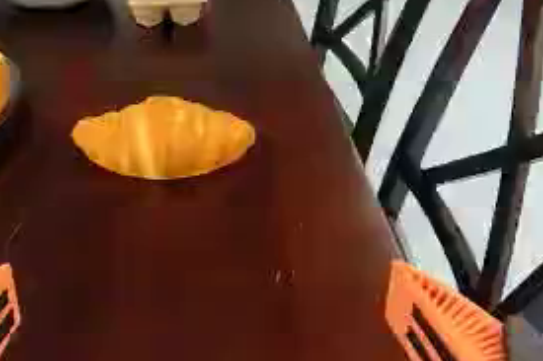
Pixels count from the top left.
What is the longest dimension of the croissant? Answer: 14.8 centimeters
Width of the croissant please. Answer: 6.7 centimeters
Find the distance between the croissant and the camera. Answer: 35.5 centimeters
